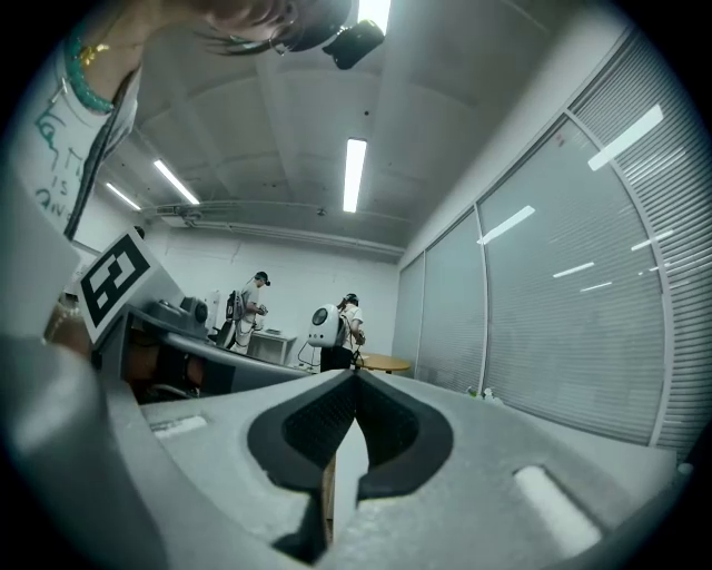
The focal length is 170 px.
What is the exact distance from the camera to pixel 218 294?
3.247m

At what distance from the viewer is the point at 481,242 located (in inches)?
51.05

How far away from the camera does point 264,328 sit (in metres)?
3.233

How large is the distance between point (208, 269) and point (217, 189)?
2125 mm

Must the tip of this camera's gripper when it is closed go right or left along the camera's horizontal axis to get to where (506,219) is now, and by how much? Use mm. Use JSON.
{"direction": "right", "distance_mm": 1179}

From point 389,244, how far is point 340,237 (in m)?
1.251

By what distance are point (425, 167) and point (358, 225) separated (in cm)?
201.8

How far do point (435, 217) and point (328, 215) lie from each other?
8.043 ft

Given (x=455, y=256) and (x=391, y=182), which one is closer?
(x=455, y=256)

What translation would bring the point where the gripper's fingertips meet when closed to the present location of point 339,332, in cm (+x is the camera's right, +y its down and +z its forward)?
(-16.6, 40.2, 156.1)

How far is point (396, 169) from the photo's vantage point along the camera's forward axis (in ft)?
8.243

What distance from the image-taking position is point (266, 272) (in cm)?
356.6

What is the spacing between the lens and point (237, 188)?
331.4 centimetres

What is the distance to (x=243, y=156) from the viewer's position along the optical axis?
96.93 inches

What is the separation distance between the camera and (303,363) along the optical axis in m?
2.916

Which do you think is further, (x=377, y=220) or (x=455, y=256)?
(x=377, y=220)

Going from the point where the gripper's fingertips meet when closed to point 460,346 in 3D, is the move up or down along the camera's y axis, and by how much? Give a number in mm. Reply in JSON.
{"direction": "down", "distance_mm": 506}

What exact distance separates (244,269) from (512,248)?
15.021 ft

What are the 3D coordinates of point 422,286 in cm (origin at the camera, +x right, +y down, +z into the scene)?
(100.2, -1.2, 248.3)

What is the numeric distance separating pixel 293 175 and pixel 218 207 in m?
2.427

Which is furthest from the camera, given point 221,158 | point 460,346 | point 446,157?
point 221,158

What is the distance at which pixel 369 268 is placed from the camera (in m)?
3.802

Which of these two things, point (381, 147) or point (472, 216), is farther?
point (381, 147)

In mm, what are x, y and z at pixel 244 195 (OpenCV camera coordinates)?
(-2915, -2385, 3556)

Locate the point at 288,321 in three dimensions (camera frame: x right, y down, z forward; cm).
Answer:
(-142.5, 70.5, 333.6)

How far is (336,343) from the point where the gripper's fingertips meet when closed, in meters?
1.626

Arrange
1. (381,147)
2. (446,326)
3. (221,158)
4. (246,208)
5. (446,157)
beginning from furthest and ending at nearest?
(246,208) > (221,158) > (381,147) > (446,157) > (446,326)
